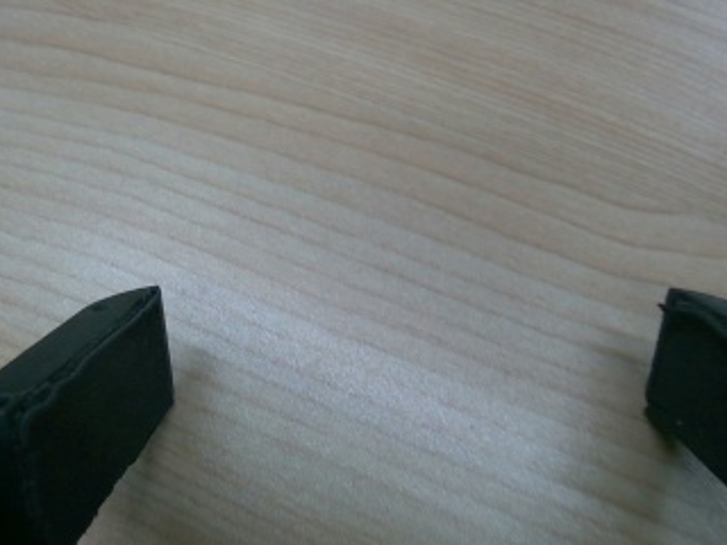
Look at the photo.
How far away from the viewer does the surface at (489, 334) sit? Tell me briefly. Answer: Roughly 4.1 in from the viewpoint.
How far away from the viewer does the surface at (87, 439) sit? Tell me briefly. Answer: Roughly 2.5 in from the viewpoint.
How far away from the viewer does the surface at (280, 166) sit? Tell me briefly. Answer: Roughly 4.8 in from the viewpoint.
